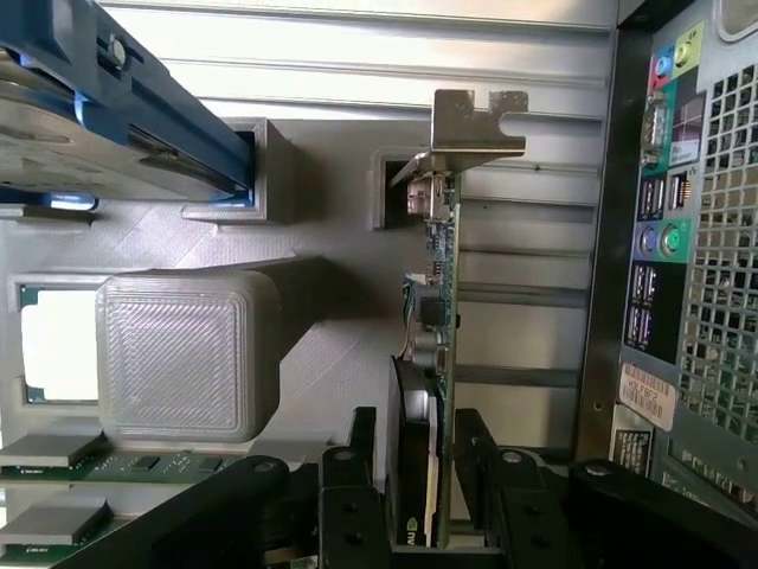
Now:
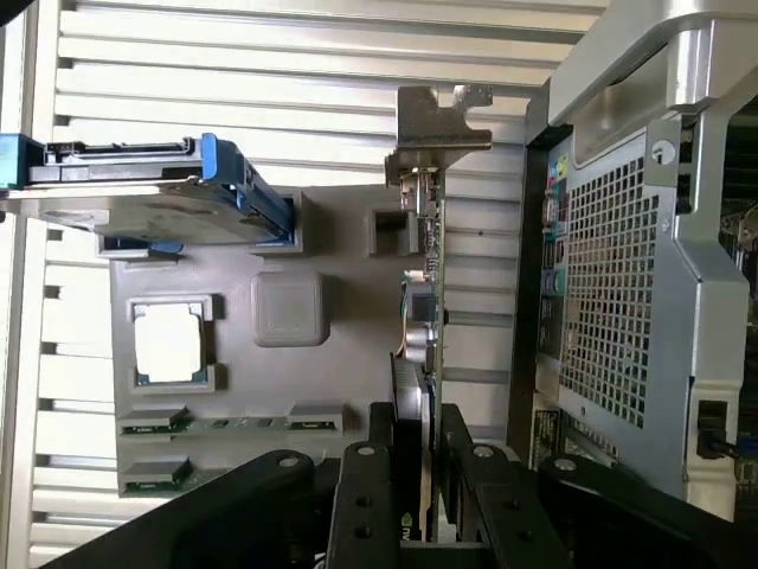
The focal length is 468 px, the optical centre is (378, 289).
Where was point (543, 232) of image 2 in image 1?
[640, 164]
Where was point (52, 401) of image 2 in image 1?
out of view
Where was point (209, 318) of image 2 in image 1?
hidden
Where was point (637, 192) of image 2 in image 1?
out of view
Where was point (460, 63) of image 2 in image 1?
out of view
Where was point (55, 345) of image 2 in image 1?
out of view
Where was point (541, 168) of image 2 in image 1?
[640, 65]
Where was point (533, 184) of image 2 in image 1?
[625, 91]
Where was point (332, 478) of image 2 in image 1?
on the gripper
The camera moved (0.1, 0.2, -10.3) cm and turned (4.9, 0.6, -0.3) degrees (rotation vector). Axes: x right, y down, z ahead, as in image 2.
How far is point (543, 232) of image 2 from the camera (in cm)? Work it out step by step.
In image 1: (640, 164)
Lens distortion: small
Without the rotation = (640, 164) rotated by (-4.9, -0.6, 0.3) degrees = (629, 208)
Shift in x = 629 - 543 = 86 px
Pixels from centre = 629 - 378 = 251 px
Depth = (focal length × move right - pixels from centre × move ahead) / shift = (468 × 0.1 - 251 × (-10.3)) / 86 = (46.8 - (-2585.3)) / 86 = 2632.1 / 86 = 30.6 cm
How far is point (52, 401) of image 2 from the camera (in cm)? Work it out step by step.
In image 1: out of view, so can't triangulate
Depth by eye ≈ 33.0 cm
